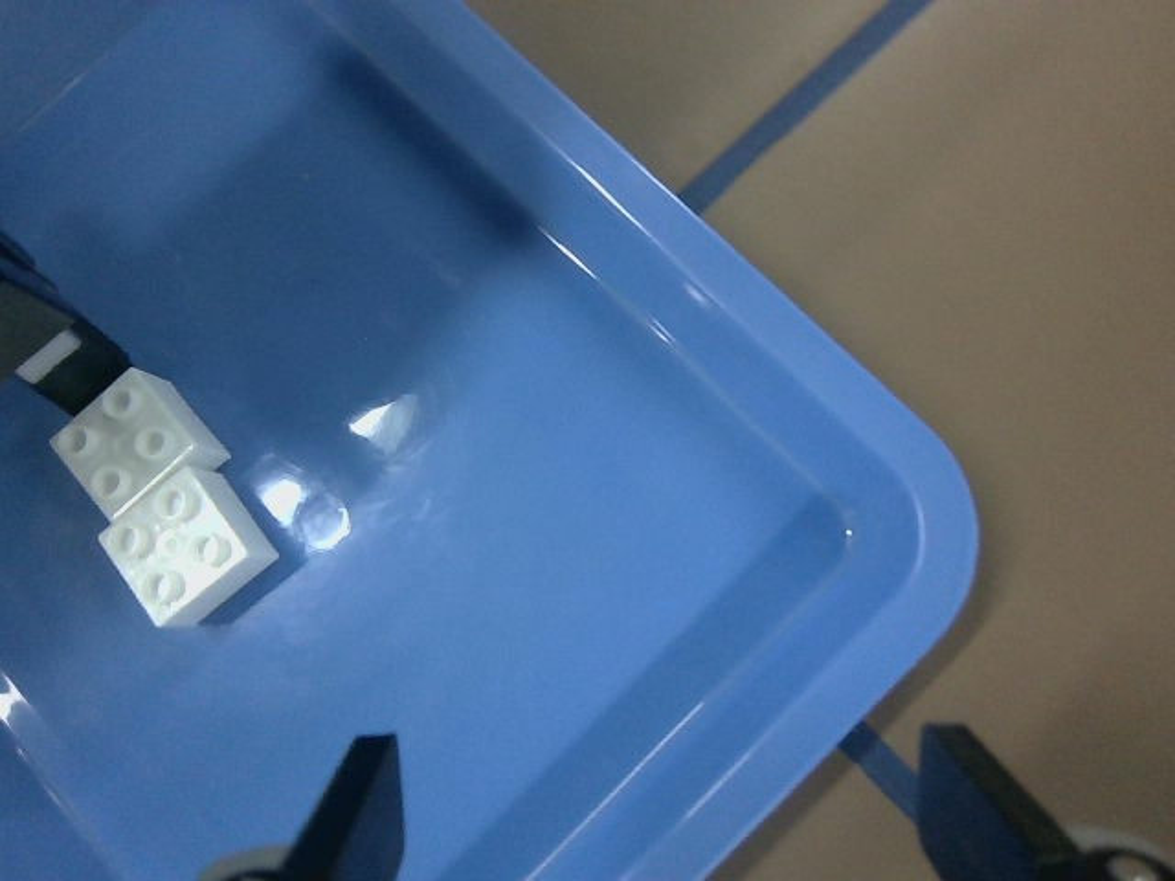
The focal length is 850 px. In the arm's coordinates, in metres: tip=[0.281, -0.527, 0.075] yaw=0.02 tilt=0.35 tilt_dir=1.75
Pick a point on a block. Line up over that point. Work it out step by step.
Block: at (186, 546)
Spot straight below the gripper: (653, 716)
Offset right in the picture ≈ -0.124 m
Offset up in the picture ≈ 0.047 m
Picture right, in the arm's axes = (cos(yaw), sin(yaw)) = (cos(0.02), sin(0.02)) = (1.000, 0.020)
Picture up, in the arm's axes = (-sin(yaw), cos(yaw)) = (-0.020, 1.000)
Move = offset right × picture right + offset up × picture up = -0.124 × (1.000, 0.020) + 0.047 × (-0.020, 1.000) = (-0.125, 0.045) m
Goal = tip + move = (0.281, -0.527) + (-0.125, 0.045) = (0.156, -0.482) m
Length of the move = √((-0.125)² + 0.045²) = 0.133 m
Lined up before moving (within 0.02 m)? 0.133 ≥ 0.02, so no
